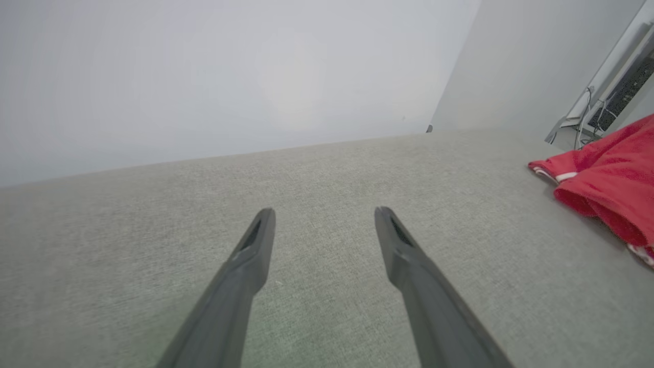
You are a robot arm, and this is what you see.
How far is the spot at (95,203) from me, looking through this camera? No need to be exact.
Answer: 22 centimetres
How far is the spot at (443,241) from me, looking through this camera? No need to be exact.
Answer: 22 centimetres
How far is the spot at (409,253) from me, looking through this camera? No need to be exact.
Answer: 7 centimetres
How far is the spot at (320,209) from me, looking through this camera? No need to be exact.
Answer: 23 centimetres
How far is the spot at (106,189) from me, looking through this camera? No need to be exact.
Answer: 24 centimetres
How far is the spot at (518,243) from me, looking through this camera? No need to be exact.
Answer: 23 centimetres
